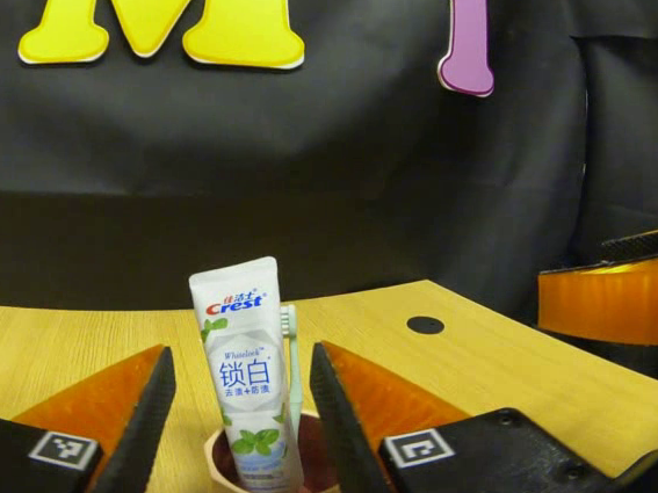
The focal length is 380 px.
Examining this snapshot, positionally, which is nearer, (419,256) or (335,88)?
(335,88)

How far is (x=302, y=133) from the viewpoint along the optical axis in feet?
1.498

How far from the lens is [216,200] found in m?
0.447

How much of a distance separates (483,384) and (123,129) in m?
0.540

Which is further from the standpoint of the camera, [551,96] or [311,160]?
[551,96]

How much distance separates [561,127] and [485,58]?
1.109 ft

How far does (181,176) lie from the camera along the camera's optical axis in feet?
1.355

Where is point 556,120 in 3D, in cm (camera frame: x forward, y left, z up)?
(69.1, -54.0, 29.2)

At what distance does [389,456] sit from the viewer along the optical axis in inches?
3.00

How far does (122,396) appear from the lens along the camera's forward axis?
9.6 centimetres

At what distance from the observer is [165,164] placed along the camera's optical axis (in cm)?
39.8

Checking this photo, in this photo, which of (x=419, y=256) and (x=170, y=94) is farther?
(x=419, y=256)

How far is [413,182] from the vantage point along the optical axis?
572 millimetres

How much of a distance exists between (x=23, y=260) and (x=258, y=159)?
0.342 metres

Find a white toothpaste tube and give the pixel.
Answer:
[248, 374]

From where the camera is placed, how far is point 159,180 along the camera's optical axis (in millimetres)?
403

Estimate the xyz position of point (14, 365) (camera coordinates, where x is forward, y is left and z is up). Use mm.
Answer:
(265, 310, -161)

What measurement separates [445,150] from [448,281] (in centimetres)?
29.4

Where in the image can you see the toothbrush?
[290, 333]
